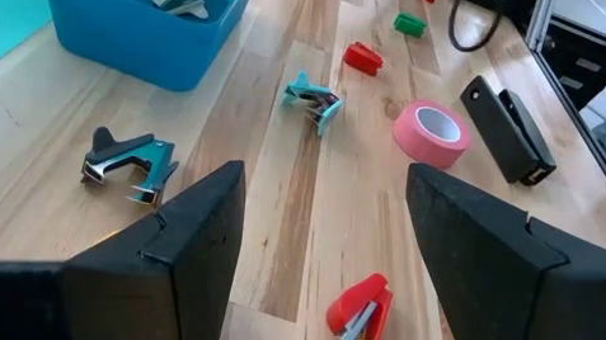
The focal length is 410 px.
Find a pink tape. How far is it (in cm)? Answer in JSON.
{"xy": [431, 132], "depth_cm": 35.7}
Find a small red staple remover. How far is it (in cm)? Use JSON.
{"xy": [360, 308], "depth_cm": 21.7}
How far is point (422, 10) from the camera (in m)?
0.615
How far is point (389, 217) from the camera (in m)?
0.293
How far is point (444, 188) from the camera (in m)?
0.088
